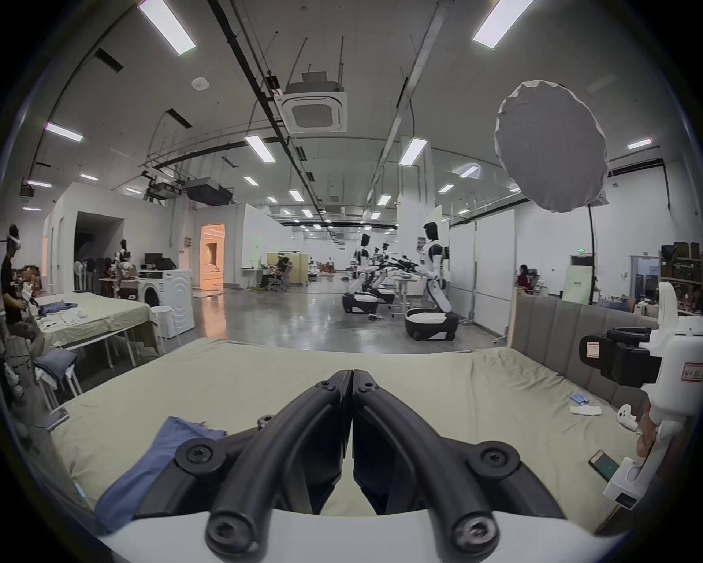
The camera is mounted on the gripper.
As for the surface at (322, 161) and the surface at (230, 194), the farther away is the surface at (322, 161).
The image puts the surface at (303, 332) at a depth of 9.2 feet.
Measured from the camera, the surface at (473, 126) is 13.1 feet away.
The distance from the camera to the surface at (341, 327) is 10.2 feet.
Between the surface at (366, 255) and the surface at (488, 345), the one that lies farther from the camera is the surface at (366, 255).
